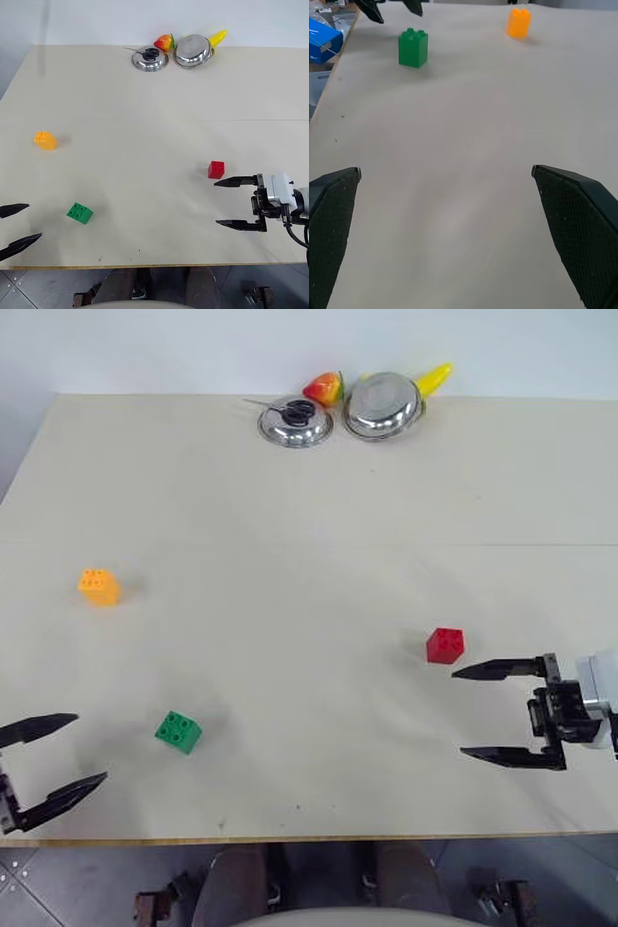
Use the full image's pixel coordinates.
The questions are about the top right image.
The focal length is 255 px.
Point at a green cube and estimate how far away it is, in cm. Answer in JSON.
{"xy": [412, 47], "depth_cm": 32.5}
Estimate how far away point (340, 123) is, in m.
0.251
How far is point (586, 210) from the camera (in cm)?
6.9
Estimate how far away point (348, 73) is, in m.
0.327
